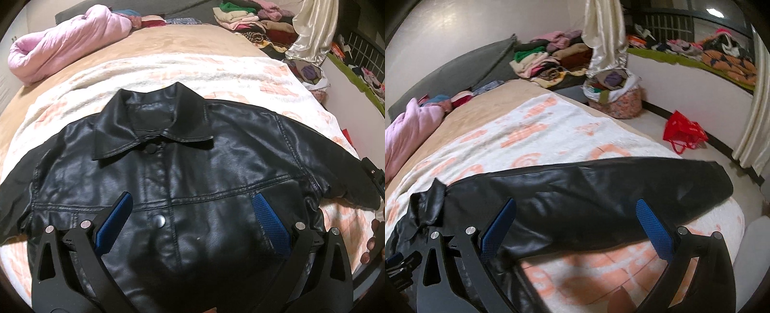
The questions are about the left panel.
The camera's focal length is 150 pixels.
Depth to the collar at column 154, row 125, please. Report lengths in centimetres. Roughly 21.8 cm
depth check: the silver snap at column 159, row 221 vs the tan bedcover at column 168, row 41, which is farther The tan bedcover
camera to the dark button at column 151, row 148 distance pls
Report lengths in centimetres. Roughly 20.2 cm
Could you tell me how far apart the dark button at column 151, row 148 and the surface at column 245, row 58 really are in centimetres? Roughly 54.6 cm
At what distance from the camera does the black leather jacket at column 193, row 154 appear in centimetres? Roughly 20.3 cm
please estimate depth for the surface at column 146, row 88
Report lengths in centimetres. Roughly 30.1 cm
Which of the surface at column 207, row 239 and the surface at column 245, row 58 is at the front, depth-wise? The surface at column 207, row 239
